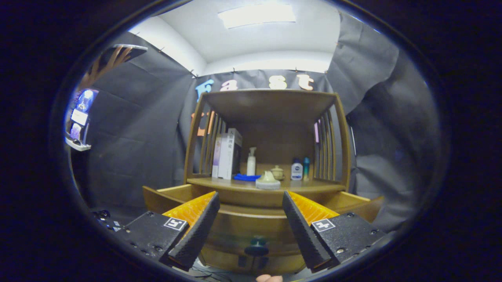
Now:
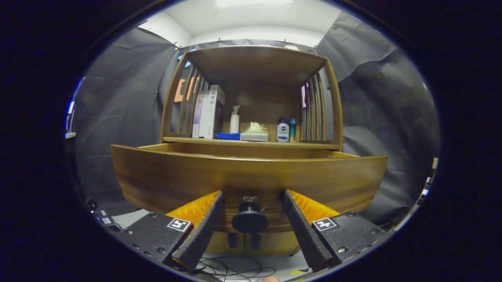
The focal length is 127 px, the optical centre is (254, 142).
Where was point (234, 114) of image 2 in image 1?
[251, 156]
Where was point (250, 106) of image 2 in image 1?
[266, 147]
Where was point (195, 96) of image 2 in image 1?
[214, 137]
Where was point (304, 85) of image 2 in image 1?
[316, 122]
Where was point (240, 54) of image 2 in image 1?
[253, 98]
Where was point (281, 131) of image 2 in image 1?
[295, 171]
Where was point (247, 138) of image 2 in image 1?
[261, 186]
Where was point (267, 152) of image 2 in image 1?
[278, 197]
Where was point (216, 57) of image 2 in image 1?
[231, 101]
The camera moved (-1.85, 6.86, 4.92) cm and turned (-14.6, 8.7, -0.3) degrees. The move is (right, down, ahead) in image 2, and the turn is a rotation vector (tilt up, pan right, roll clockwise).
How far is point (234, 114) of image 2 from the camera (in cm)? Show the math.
In image 1: (251, 156)
Lens distortion: too large to triangulate
Depth ~ 61.4 cm
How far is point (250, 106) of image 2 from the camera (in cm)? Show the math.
In image 1: (266, 147)
Lens distortion: too large to triangulate
Depth ~ 65.5 cm
